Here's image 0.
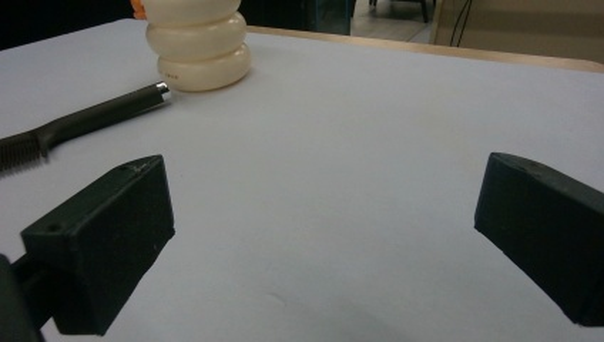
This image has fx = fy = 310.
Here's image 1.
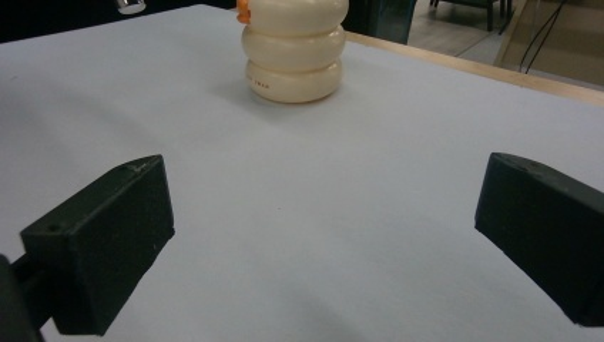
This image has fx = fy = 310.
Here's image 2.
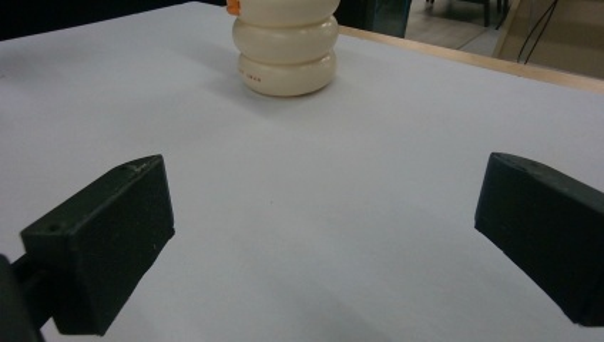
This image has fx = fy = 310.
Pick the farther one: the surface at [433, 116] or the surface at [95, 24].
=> surface at [95, 24]
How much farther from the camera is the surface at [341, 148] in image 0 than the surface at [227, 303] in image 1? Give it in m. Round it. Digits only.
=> 0.08
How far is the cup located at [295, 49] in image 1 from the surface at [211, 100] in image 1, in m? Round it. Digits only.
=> 0.10
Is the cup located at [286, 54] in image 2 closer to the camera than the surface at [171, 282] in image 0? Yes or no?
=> No
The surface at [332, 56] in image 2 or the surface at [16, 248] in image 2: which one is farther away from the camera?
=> surface at [332, 56] in image 2
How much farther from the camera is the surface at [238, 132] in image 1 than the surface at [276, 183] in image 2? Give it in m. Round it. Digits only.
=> 0.06
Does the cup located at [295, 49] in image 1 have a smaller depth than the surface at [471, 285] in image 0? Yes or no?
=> No
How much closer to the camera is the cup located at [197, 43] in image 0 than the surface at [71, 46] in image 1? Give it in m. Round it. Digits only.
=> 0.15
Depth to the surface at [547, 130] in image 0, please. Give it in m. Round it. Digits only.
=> 0.23
